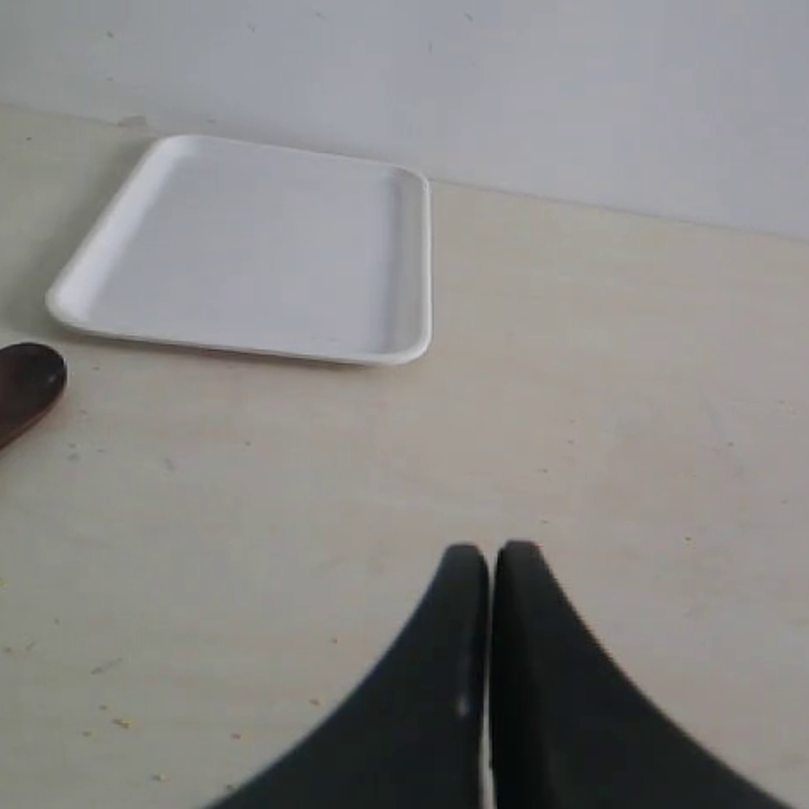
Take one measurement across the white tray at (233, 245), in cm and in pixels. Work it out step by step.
Physical size ≈ 19.6 cm
Edges: (93, 229), (430, 268)
Size in pixels = sqrt((430 - 93)^2 + (268 - 229)^2) = 339 px
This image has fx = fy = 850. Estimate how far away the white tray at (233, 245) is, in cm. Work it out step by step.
Depth = focal length * physical size / size in pixels = 850 * 19.6 / 339 = 49.1 cm
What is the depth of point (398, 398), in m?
0.438
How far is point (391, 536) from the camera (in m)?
0.360
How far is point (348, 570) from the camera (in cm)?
34.2
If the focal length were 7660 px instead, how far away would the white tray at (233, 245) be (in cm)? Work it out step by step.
Depth = focal length * physical size / size in pixels = 7660 * 19.6 / 339 = 442.9 cm
